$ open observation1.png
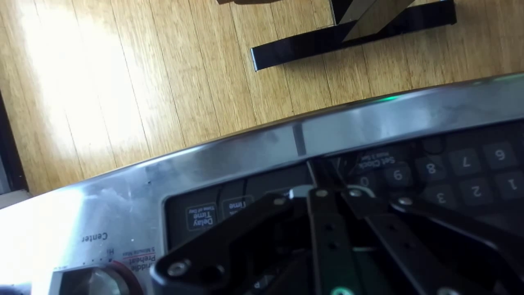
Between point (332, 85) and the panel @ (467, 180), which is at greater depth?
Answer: point (332, 85)
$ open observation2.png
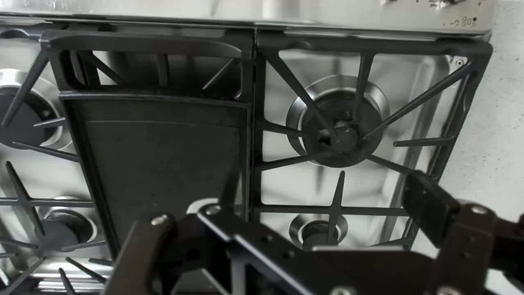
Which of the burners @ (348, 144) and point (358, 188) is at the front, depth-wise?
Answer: the burners @ (348, 144)
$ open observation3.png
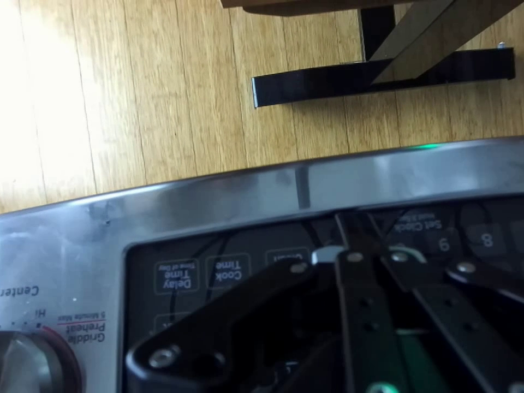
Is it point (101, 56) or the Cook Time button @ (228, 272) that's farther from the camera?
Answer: point (101, 56)
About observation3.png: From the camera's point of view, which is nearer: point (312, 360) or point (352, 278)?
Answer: point (312, 360)
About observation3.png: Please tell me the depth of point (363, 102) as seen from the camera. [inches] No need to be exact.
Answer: approx. 41in
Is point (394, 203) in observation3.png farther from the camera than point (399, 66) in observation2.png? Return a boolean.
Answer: false
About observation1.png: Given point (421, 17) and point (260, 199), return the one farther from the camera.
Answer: point (421, 17)
